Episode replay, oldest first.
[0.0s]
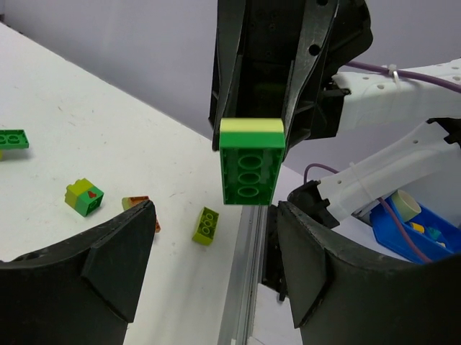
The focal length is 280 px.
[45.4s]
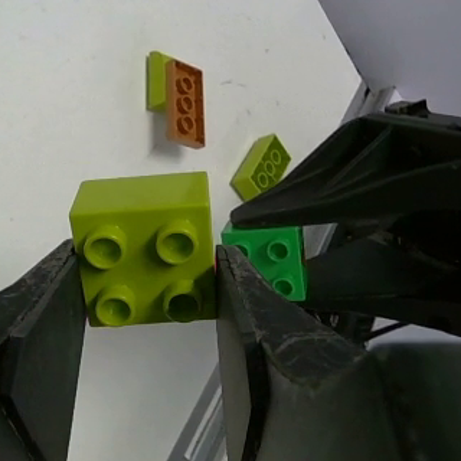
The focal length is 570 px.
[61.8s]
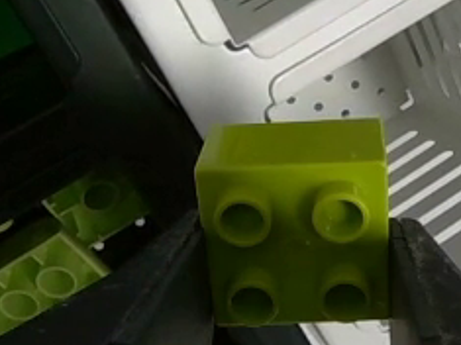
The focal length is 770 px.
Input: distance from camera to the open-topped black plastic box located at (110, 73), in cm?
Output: 16.5 cm
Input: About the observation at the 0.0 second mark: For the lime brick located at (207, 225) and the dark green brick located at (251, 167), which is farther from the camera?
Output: the lime brick
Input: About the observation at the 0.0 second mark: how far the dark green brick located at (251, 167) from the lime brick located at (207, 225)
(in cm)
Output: 35.8 cm
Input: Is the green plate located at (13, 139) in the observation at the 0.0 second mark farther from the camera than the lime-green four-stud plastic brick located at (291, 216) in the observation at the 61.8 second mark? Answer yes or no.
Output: yes
